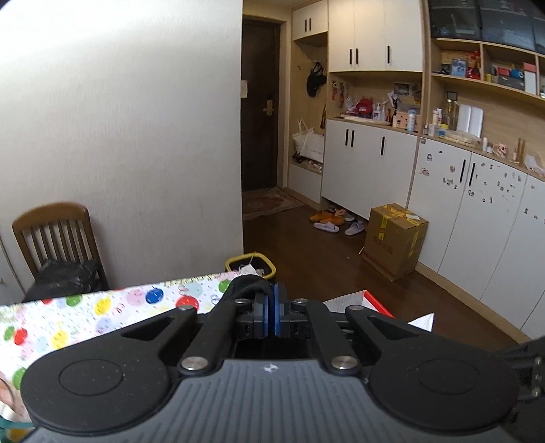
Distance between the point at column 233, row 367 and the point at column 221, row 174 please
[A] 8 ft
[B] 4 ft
B
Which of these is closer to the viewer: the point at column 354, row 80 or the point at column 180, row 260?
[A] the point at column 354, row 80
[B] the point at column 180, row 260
B
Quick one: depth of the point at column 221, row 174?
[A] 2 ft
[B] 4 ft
B
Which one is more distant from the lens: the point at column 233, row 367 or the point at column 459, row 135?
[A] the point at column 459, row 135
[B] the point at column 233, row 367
A
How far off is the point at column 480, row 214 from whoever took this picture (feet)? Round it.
4 ft.
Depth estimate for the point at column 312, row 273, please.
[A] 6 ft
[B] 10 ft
A
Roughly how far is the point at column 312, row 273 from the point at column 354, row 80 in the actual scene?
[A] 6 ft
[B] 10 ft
A
